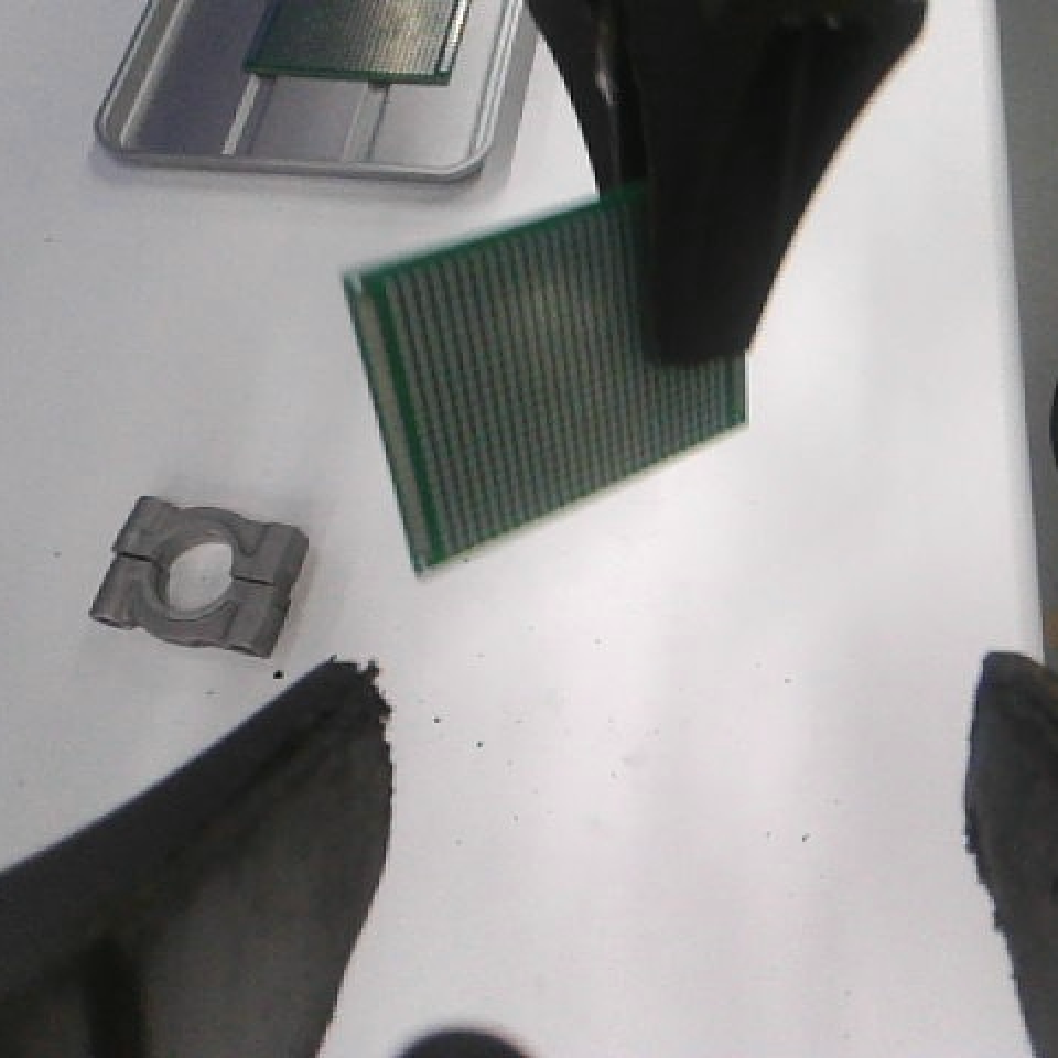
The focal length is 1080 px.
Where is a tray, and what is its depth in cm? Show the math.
Position in the image: (289, 150)
Opposite edges: (111, 90), (523, 90)
Span in the image = 523 - 111 = 412 px
Physical span ≈ 15.2 cm
Depth = focal length * physical span / span in the image = 1080 * 15.2 / 412 = 39.8 cm
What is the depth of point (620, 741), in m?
0.30
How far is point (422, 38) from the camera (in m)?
0.42
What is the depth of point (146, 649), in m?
0.31
